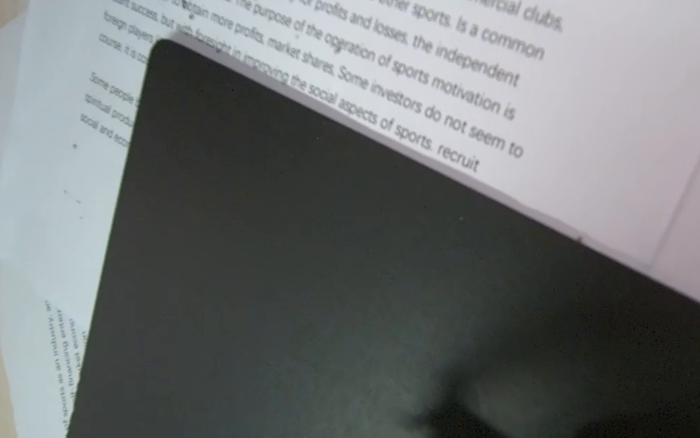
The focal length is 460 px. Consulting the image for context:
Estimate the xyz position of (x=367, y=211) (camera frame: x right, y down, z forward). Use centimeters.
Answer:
(0.5, -0.2, 11.3)

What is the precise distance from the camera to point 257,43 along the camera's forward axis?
13.3cm

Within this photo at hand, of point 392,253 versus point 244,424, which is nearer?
point 392,253

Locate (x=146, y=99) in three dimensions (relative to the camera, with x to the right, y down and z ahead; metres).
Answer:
(-0.058, -0.033, 0.157)

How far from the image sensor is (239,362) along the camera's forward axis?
0.139 m

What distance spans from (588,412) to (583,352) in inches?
0.44

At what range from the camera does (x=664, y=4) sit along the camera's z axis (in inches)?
2.91

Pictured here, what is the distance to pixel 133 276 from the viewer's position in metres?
0.164

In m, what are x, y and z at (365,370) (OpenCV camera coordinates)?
(0.005, 0.034, 0.114)

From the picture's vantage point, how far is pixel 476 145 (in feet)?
0.318

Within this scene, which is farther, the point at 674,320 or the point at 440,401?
the point at 440,401

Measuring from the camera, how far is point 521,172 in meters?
0.091

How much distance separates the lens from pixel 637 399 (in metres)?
0.078

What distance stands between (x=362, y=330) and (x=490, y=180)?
0.152 ft

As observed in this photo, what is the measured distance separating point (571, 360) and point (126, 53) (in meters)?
0.154

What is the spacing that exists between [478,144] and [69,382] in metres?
0.168

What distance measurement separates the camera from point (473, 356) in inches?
3.85

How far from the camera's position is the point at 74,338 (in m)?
0.186

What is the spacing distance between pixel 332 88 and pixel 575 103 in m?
0.059

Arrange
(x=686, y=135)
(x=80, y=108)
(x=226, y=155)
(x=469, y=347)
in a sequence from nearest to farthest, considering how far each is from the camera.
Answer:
1. (x=686, y=135)
2. (x=469, y=347)
3. (x=226, y=155)
4. (x=80, y=108)

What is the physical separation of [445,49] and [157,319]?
0.379 ft

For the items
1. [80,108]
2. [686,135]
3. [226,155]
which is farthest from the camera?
[80,108]
